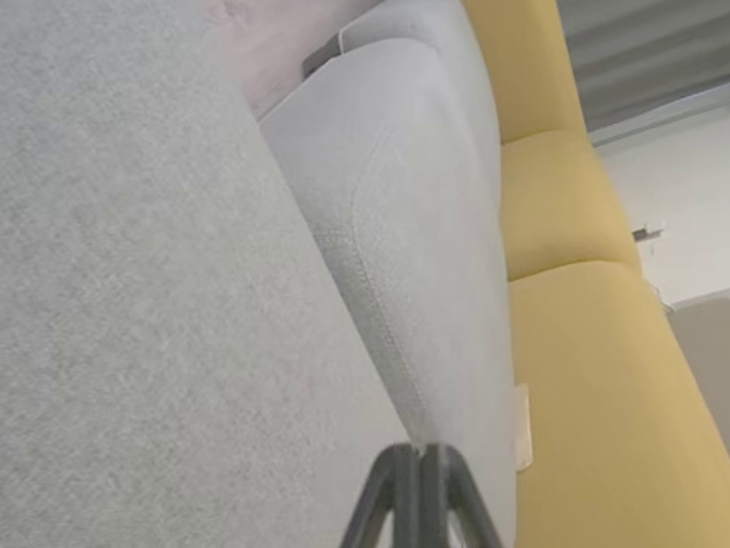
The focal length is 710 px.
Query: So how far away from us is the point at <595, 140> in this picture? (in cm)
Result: 363 cm.
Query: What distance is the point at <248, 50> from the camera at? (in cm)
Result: 153 cm.
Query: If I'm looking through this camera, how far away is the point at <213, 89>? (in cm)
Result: 37 cm.
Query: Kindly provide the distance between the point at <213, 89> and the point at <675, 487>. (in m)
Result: 0.88 m.
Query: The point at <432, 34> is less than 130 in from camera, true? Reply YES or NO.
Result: YES.
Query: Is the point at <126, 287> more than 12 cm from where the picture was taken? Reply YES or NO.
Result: YES.
